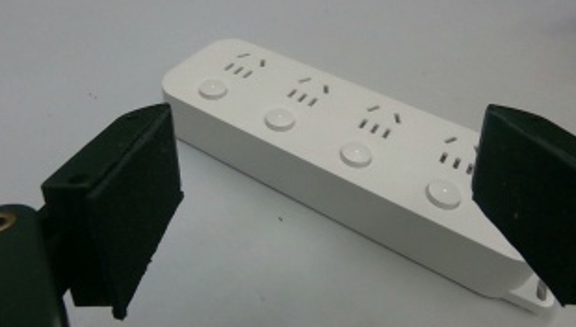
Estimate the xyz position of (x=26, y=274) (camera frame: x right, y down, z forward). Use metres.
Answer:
(-0.038, 0.016, 0.060)

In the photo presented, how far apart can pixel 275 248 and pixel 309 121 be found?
0.064 metres

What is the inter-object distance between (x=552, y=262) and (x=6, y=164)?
0.242 metres

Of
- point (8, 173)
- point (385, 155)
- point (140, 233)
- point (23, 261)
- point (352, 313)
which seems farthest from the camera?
point (8, 173)

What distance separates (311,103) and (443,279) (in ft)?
0.350

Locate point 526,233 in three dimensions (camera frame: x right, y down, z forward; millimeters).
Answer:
(52, 15, 87)

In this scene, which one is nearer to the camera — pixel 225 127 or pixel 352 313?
pixel 352 313

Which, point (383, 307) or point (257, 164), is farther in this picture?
point (257, 164)

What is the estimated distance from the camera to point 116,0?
0.348 meters

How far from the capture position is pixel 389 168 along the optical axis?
0.603 ft

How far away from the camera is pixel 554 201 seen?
7.9 cm

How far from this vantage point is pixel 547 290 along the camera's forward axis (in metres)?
0.168

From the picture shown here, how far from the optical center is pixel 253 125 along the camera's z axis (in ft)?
0.653

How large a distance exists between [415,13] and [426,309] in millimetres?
279

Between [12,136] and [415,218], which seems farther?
[12,136]

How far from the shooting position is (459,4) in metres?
0.378

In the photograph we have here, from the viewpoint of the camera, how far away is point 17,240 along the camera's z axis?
66mm

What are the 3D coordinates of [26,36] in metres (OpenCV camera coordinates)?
(-0.195, -0.095, 0.301)

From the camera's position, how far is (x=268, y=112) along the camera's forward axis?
0.203 metres

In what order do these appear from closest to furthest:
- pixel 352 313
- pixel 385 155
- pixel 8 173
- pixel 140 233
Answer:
pixel 140 233 < pixel 352 313 < pixel 385 155 < pixel 8 173

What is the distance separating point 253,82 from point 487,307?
0.157m

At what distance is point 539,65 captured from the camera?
0.308 metres
